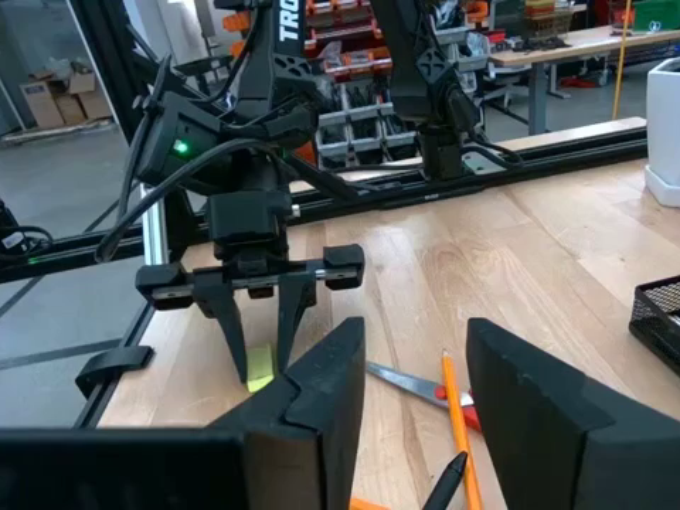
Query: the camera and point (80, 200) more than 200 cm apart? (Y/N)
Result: Y
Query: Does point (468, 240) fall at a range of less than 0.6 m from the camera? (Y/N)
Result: Y
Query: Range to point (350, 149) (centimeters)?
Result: About 215.9 cm.
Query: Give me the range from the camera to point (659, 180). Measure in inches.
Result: 18.8 in, roughly.
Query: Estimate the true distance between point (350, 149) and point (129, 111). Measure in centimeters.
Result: About 169.0 cm.
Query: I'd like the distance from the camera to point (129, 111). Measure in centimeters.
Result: It's about 52.7 cm away.
